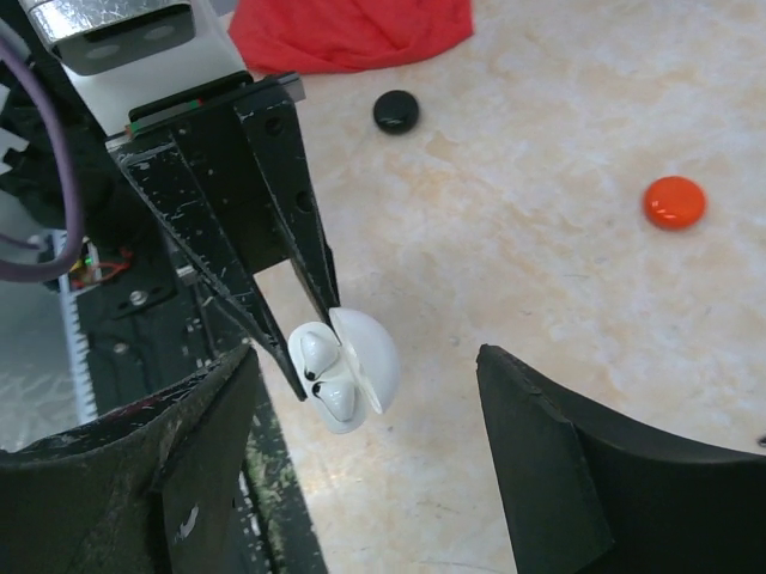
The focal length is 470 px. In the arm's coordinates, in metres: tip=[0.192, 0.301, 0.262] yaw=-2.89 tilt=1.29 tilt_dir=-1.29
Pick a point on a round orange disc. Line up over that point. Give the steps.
Round orange disc: at (674, 200)
Where the gripper would land: (381, 378)
Gap right in the picture ≈ 0.231 m
Gap up in the picture ≈ 0.188 m
Picture right, in the arm's axes = (cos(yaw), sin(yaw)) = (cos(-2.89), sin(-2.89)) = (-0.969, -0.249)
Picture up, in the arm's axes = (-sin(yaw), cos(yaw)) = (0.249, -0.969)
Move = gap right * picture right + gap up * picture up = 0.231 * (-0.969, -0.249) + 0.188 * (0.249, -0.969) = (-0.177, -0.240) m
New position = tip + move = (0.192, 0.301) + (-0.177, -0.240) = (0.015, 0.061) m
Length of the move = sqrt((-0.177)^2 + (-0.240)^2) = 0.298 m
Lined up to begin with (within 0.02 m)? 0.298 >= 0.02, so no
